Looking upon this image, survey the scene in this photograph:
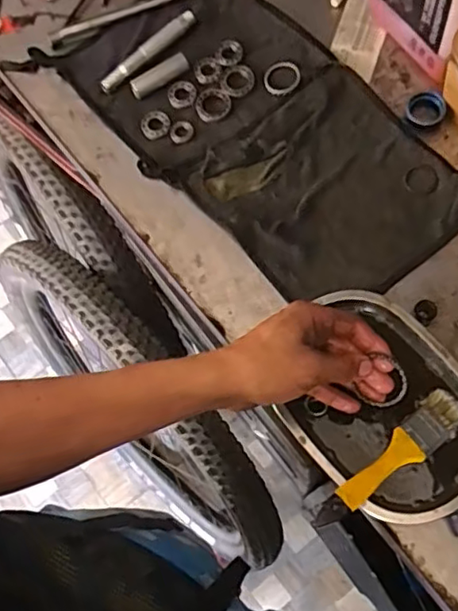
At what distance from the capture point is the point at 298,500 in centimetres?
129.3

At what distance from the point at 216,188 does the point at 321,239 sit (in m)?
0.12

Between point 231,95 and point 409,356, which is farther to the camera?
point 231,95

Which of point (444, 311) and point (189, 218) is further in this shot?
point (189, 218)

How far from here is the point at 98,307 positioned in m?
0.80

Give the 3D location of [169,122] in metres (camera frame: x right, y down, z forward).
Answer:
(-0.057, -0.185, 0.664)

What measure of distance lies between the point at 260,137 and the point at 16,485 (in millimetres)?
410

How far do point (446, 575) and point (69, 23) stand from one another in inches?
26.93

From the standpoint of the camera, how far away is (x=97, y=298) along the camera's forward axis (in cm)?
81.2

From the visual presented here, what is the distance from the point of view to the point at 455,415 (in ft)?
1.67

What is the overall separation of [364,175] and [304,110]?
0.10 m

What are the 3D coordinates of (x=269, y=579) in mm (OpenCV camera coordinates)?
(91, 605, 1248)

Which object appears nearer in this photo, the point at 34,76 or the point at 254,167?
the point at 254,167

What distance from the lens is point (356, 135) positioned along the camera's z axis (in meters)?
0.64

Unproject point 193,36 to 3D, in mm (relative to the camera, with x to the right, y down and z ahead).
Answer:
(-33, -282, 690)

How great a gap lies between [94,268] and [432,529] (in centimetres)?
56.1

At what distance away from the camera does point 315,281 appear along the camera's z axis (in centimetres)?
58.9

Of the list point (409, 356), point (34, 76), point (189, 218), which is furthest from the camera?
point (34, 76)

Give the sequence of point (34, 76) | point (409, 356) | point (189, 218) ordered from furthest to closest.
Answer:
point (34, 76), point (189, 218), point (409, 356)

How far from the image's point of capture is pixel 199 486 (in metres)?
1.32

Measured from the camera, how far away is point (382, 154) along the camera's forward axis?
2.047 feet

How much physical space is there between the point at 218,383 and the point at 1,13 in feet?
1.73

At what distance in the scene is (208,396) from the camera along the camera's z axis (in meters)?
0.45
